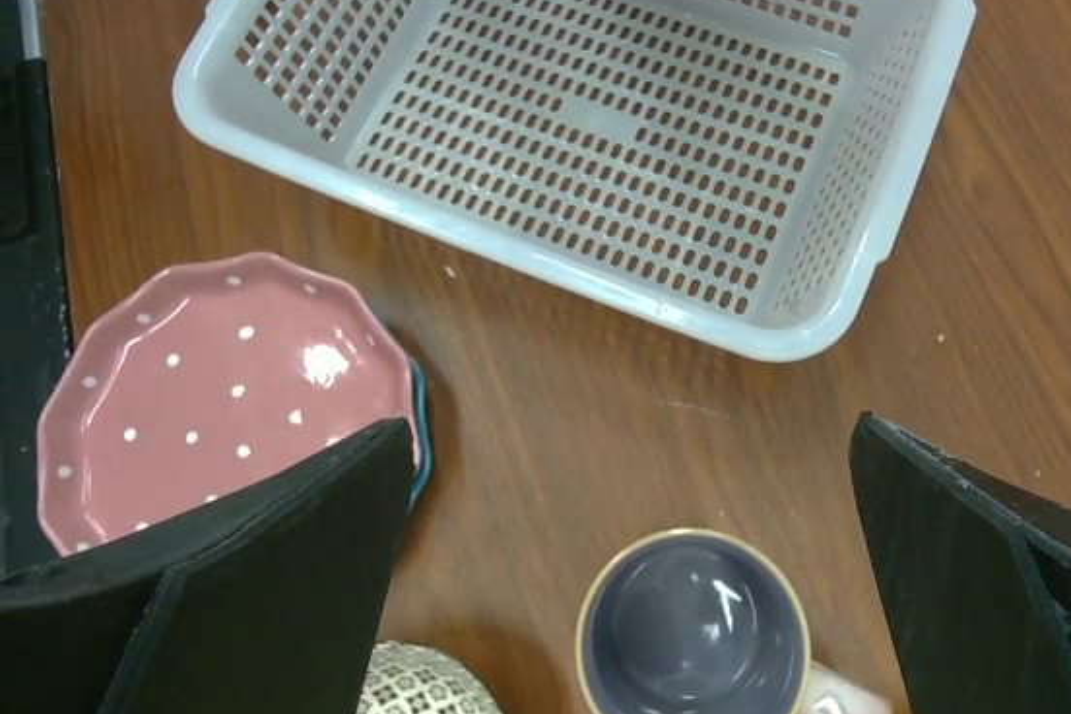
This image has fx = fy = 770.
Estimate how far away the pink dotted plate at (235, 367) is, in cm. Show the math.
True size ≈ 18.2 cm
Edges: (38, 441), (375, 319)
Size in the image = √((375 − 38)² + (441 − 319)²) = 358 px
Depth = focal length × true size / size in the image = 770 × 18.2 / 358 = 39.1 cm
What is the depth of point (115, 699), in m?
0.07
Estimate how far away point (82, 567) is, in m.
0.08
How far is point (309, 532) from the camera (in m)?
0.10
